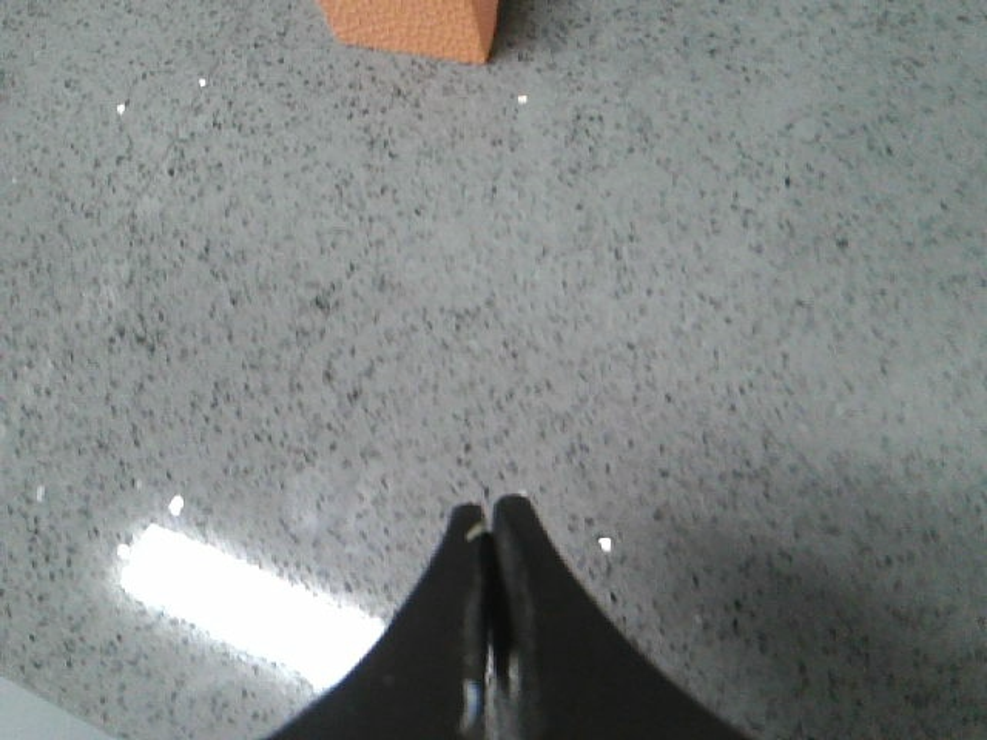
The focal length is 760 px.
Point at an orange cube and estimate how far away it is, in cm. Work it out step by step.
Location: (448, 30)
Endpoints: (335, 31), (492, 31)
Size in pixels = 492 - 335 = 157 px
Real size ≈ 6.0 cm
Depth = focal length * real size / size in pixels = 760 * 6.0 / 157 = 29.0 cm
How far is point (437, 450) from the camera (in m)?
0.237
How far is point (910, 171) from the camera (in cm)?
24.4
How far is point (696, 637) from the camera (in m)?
0.210
